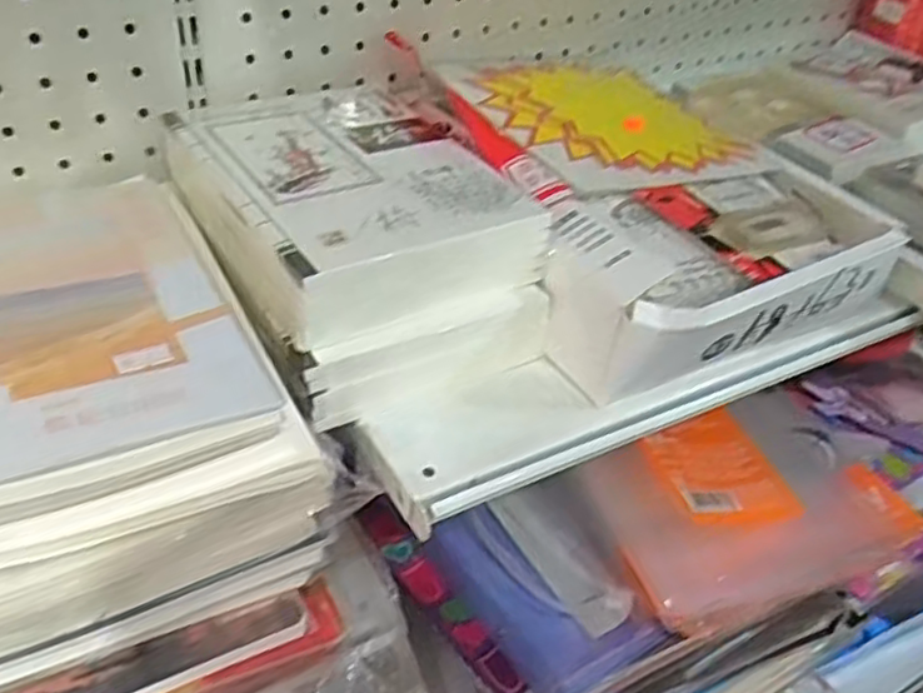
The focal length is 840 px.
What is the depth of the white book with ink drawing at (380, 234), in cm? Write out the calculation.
Edges: (191, 213), (547, 213)
Real size ~ 20.1 cm
Apparent size = 547 - 191 = 356 px
Depth = focal length * real size / apparent size = 840 * 20.1 / 356 = 47.4 cm
